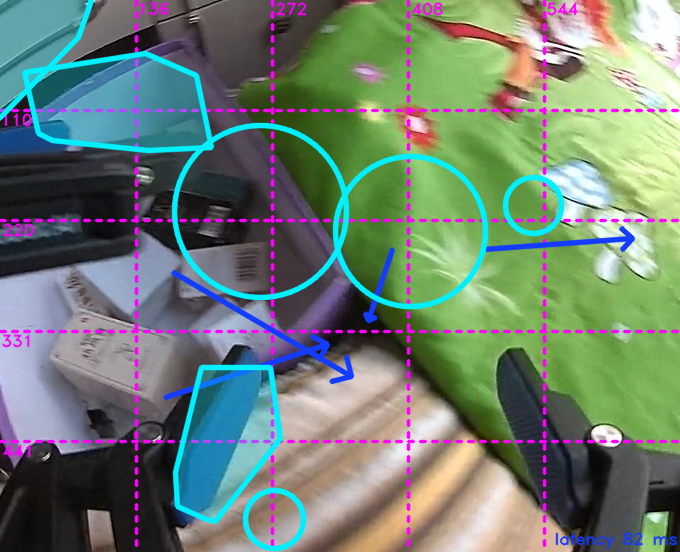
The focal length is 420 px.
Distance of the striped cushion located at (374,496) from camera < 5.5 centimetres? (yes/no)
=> No.
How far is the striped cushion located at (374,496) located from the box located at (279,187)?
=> 18.4 centimetres.
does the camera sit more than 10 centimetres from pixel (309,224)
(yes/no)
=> Yes.
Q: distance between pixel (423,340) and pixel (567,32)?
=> 35.1 centimetres.
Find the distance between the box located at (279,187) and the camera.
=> 25.1 centimetres.
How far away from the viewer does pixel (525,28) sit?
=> 30.8 centimetres.
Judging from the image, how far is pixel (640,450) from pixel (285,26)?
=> 51.9 centimetres.
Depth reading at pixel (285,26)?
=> 43.3 centimetres.
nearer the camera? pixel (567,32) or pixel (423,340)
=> Pixel (423,340).
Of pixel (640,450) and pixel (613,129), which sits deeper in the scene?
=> Pixel (613,129).
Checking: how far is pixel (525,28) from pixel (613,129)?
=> 13.2 centimetres.
